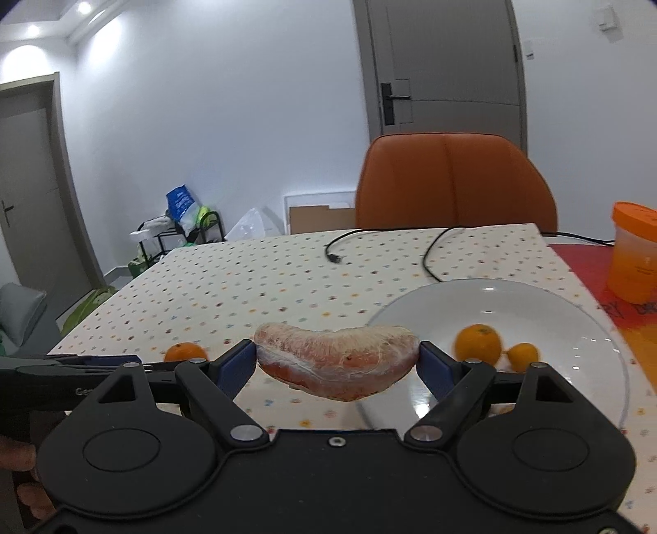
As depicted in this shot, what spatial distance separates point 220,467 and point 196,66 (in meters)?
2.107

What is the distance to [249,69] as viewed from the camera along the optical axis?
56.56 inches

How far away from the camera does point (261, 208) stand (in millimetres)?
1831

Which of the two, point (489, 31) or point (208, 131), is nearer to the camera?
point (489, 31)

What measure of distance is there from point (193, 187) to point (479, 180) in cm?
180.2

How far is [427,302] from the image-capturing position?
261mm

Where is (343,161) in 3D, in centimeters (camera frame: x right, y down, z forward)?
(3.1, -60.9, 162.5)

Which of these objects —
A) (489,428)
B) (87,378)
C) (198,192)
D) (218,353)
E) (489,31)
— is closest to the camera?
(489,428)

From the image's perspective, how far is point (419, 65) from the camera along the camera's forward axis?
1290 mm

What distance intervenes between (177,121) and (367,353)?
2.110 meters

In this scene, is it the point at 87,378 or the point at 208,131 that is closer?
the point at 87,378

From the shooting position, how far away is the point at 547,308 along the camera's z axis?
227 millimetres

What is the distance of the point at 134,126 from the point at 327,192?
1527 mm

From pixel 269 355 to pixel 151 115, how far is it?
88.65 inches

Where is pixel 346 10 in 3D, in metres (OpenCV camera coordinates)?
(0.050, -1.401, 1.205)

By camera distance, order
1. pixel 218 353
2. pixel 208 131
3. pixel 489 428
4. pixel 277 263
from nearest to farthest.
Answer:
pixel 489 428 → pixel 218 353 → pixel 277 263 → pixel 208 131

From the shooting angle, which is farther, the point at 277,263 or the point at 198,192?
the point at 198,192

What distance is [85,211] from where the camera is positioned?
1961mm

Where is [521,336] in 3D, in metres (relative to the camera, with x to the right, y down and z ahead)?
(0.161, 0.057, 0.231)

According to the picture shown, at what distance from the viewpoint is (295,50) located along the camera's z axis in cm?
135.8

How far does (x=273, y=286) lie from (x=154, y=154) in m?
2.014

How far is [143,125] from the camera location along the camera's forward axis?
1671mm

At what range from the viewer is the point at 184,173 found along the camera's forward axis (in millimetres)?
1800
